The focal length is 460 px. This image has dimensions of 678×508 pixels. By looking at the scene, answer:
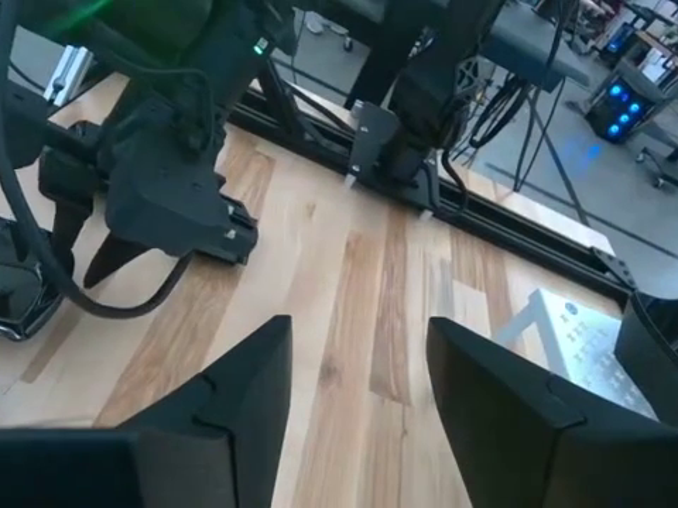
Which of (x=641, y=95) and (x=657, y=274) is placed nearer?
(x=657, y=274)

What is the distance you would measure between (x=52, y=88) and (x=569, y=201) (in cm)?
343.7

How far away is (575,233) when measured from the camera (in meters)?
0.737

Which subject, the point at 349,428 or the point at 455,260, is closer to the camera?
the point at 349,428

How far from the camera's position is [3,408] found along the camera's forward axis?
0.255 m

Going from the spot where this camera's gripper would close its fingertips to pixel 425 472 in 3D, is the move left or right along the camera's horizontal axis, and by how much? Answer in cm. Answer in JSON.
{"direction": "right", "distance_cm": 6.0}

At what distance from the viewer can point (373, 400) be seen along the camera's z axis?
37.1 centimetres

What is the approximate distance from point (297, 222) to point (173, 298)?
16.9 cm

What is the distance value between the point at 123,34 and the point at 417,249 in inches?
15.86

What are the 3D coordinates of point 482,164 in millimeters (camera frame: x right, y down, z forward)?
(954, -599, 3105)

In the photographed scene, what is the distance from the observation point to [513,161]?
3.361 m

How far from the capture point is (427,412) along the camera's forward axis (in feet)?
1.263

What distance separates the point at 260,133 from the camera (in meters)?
0.563

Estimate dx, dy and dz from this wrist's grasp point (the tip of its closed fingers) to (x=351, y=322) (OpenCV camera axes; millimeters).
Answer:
(5, 44, 309)

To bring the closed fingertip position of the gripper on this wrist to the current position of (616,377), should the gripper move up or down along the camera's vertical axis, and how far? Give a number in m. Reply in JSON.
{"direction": "down", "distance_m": 0.058}

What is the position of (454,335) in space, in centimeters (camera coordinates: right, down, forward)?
(2.3, 1.7, 9.5)

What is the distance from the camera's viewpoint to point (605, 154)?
4.339m

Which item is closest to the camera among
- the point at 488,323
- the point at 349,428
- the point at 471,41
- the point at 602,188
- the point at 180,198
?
the point at 180,198

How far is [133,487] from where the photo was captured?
35 millimetres

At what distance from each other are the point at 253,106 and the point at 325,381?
371mm

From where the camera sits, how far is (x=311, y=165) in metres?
0.569

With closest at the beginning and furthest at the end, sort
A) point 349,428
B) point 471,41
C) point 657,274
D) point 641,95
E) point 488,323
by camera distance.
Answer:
point 349,428 → point 471,41 → point 488,323 → point 657,274 → point 641,95

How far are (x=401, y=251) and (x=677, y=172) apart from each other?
16.824 ft

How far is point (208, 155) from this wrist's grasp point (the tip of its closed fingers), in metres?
0.182

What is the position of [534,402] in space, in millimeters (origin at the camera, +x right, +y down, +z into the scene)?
(28, 21, 66)

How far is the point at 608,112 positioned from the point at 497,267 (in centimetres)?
512.2

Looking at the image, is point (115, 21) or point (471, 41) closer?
point (115, 21)
